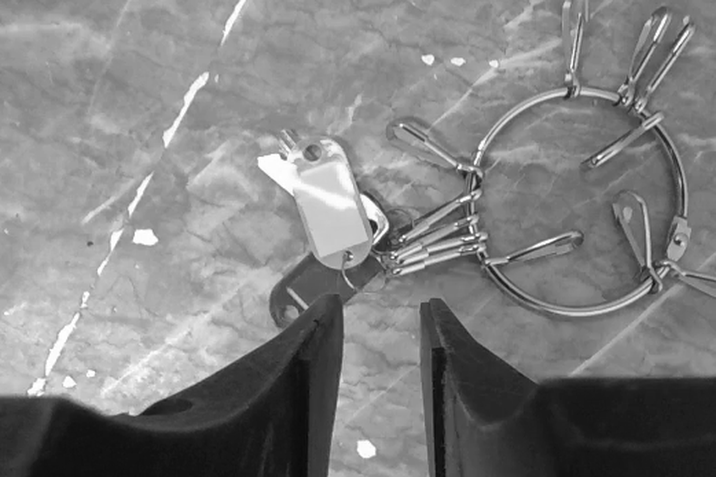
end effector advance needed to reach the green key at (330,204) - 5 cm
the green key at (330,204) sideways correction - Left: 2 cm
